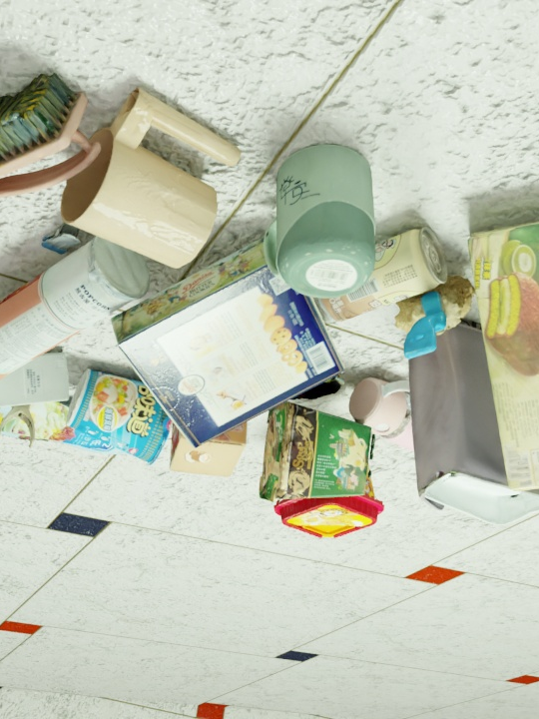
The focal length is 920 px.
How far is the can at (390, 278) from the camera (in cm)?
86.5
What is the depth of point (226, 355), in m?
0.884
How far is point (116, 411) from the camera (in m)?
1.023
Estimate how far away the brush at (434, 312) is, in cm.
81.1
